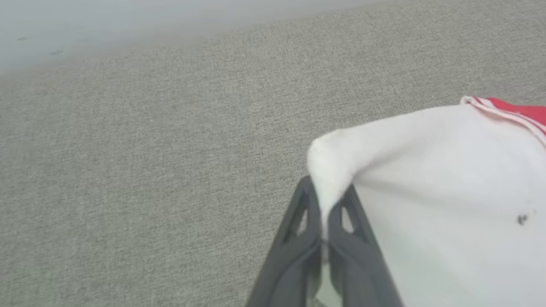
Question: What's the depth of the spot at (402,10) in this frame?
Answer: 31.0 centimetres.

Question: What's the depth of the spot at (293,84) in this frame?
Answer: 26.6 centimetres.

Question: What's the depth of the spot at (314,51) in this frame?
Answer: 28.6 centimetres.

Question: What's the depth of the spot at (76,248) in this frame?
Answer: 22.1 centimetres.

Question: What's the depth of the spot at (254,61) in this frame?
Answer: 29.2 centimetres.

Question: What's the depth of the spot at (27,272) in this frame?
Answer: 21.9 centimetres.

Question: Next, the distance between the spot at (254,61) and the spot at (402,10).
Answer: 13.9 centimetres.

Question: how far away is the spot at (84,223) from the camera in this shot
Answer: 23.0 centimetres.

